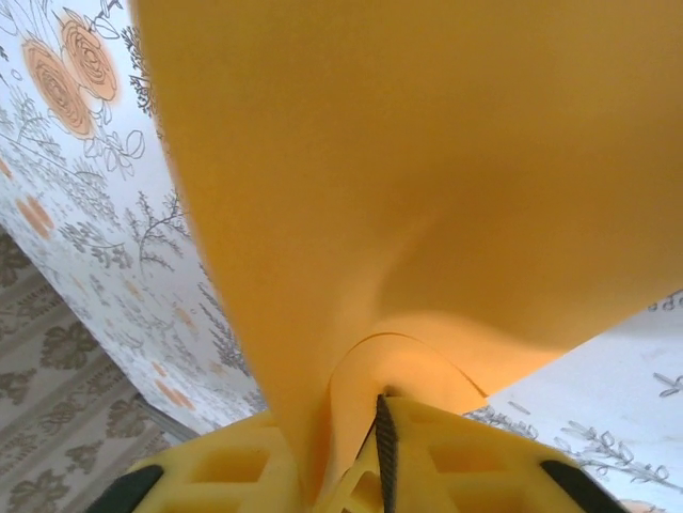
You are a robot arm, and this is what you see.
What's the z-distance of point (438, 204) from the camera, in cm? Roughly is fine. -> About 8 centimeters
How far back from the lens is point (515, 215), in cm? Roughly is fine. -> About 8 centimeters
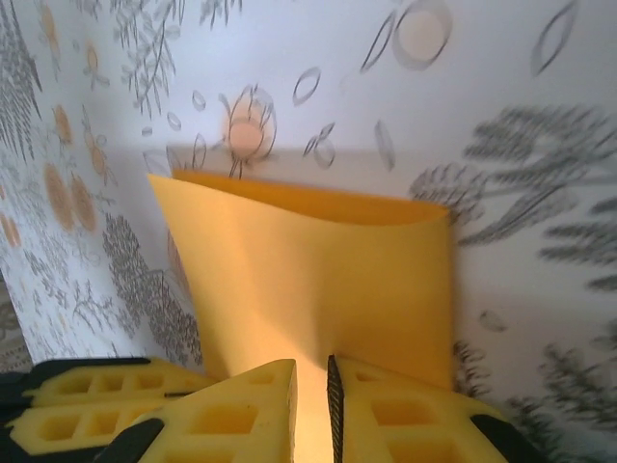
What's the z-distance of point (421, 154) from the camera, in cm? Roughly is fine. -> About 6 centimeters
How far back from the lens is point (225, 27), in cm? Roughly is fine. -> About 9 centimeters
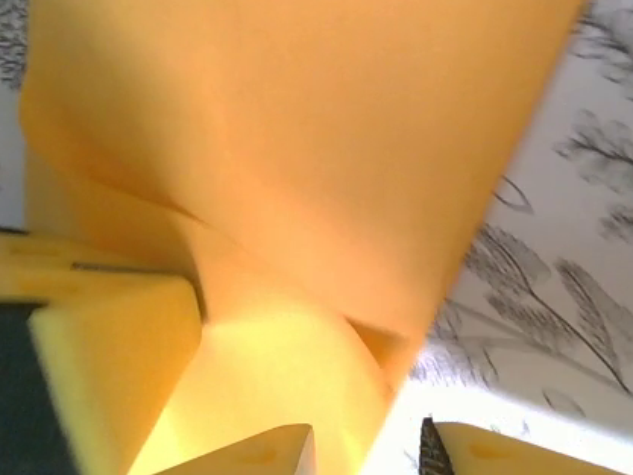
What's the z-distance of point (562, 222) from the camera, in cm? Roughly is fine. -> About 8 centimeters
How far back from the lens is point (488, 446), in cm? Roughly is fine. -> About 8 centimeters
